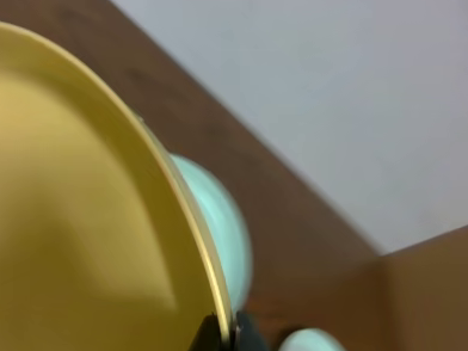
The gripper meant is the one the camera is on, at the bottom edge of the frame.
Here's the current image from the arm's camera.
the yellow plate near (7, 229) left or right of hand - left
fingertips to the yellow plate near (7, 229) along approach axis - 0.05 m
